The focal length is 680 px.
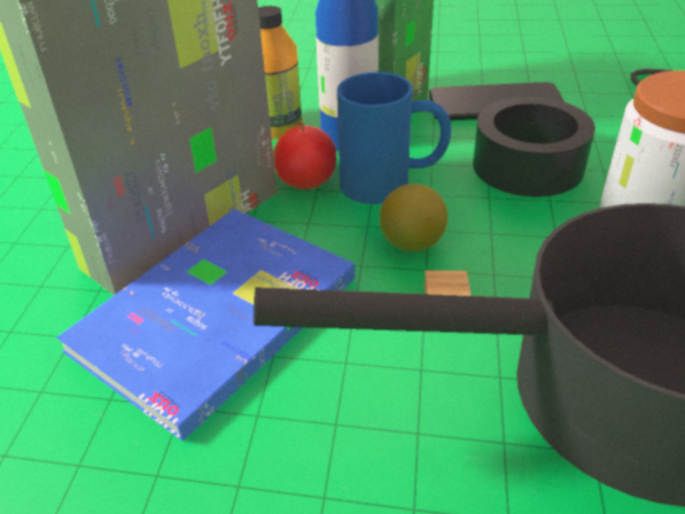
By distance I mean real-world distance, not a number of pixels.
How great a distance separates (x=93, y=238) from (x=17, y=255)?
0.131m

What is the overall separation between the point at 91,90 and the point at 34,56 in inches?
1.78

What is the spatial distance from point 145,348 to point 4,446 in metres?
0.113

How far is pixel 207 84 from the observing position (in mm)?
534

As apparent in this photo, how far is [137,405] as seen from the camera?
0.466 metres

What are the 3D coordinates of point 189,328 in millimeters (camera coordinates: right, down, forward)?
(-114, 54, 501)

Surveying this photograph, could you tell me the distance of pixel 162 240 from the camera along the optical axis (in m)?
0.566

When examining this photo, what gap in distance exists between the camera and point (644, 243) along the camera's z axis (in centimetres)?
49.1

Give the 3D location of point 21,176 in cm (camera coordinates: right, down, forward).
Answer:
(-34.2, -8.6, 69.9)

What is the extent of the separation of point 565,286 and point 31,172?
0.543m

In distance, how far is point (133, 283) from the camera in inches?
21.28

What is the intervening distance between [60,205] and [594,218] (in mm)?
400

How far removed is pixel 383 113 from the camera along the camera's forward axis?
58.2 centimetres

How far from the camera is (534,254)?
0.583 meters

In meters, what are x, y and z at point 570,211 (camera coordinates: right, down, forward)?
(0.204, -0.041, 0.626)

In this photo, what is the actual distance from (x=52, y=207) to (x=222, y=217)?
0.602ft

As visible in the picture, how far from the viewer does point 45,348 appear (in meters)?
0.510

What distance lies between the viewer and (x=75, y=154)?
0.466 metres

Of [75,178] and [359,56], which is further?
[359,56]
